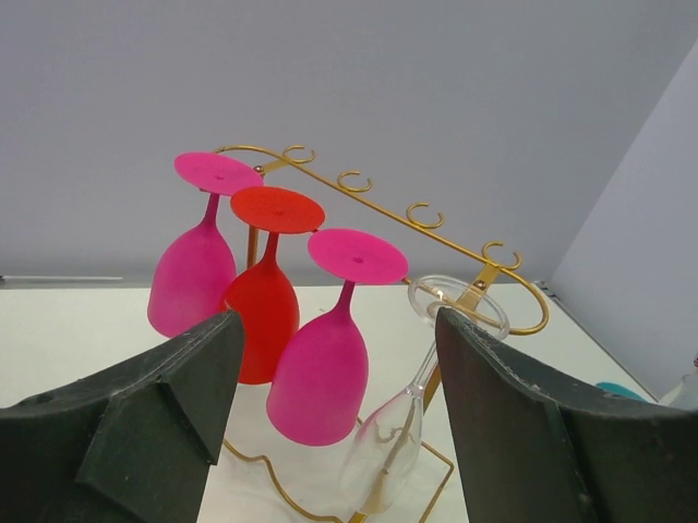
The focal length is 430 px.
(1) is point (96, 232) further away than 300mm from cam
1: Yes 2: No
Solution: 1: Yes
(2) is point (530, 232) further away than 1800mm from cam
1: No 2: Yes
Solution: 1: No
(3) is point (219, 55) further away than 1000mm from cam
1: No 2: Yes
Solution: 1: No
